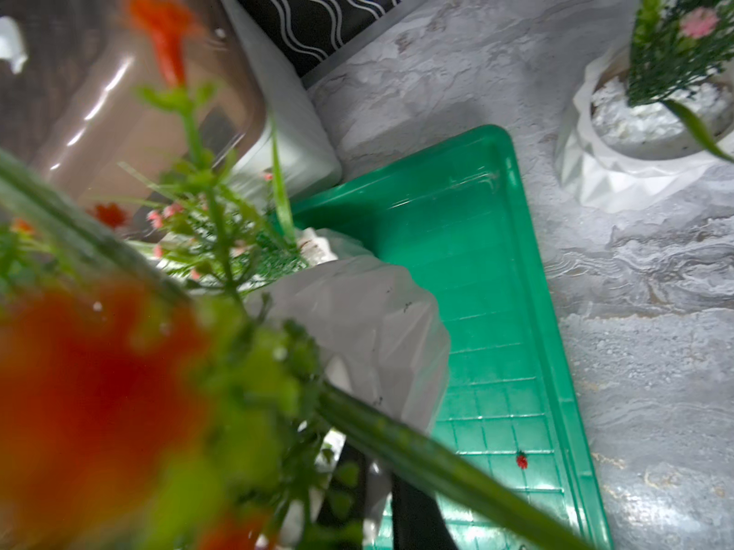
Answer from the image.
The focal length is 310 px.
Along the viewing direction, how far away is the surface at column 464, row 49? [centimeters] 29.0 cm.
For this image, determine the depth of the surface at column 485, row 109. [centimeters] 27.9 cm.
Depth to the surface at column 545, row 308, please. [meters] 0.199 m.
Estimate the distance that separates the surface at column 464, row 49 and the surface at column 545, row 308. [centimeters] 24.3 cm.
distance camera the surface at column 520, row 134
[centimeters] 26.5 cm.
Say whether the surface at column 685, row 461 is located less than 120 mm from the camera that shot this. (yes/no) No.
